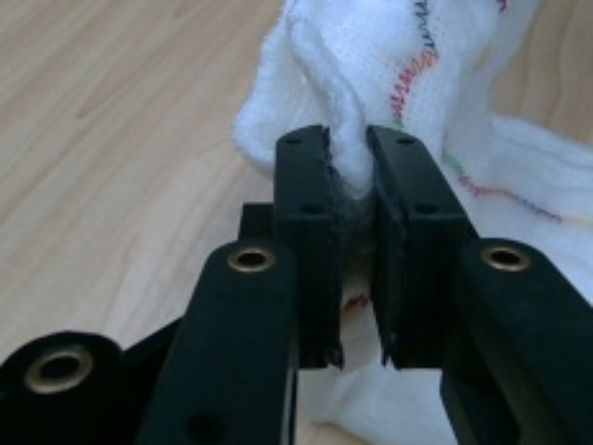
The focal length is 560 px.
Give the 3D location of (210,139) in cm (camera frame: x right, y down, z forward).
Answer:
(-3.7, -3.6, 23.8)

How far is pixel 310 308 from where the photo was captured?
0.276 feet

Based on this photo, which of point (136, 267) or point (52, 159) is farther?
point (52, 159)

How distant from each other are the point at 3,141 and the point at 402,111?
19.8cm

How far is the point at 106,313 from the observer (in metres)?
0.201

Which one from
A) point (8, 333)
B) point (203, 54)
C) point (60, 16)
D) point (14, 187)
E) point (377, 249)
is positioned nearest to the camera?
point (377, 249)

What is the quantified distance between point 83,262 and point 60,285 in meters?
0.011

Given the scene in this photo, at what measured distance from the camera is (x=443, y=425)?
0.161 meters

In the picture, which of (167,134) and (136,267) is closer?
(136,267)

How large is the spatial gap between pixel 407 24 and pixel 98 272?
0.477ft

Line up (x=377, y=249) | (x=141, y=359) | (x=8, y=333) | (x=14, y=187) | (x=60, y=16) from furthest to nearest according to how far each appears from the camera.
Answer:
1. (x=60, y=16)
2. (x=14, y=187)
3. (x=8, y=333)
4. (x=377, y=249)
5. (x=141, y=359)

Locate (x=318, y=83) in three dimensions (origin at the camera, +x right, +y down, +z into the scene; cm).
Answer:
(0.4, -2.6, 10.4)

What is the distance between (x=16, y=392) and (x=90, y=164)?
192mm

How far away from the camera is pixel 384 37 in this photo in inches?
4.97

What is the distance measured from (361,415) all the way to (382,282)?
8.8 cm

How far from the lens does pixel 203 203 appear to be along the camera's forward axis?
0.729 ft

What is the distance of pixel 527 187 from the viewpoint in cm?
20.5

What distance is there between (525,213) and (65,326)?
17.0cm

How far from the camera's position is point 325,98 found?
103mm

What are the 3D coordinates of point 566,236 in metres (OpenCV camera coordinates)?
(0.097, 0.005, 0.197)

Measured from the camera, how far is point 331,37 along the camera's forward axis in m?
0.123

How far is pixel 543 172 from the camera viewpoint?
208mm

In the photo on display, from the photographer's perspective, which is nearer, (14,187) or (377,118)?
(377,118)
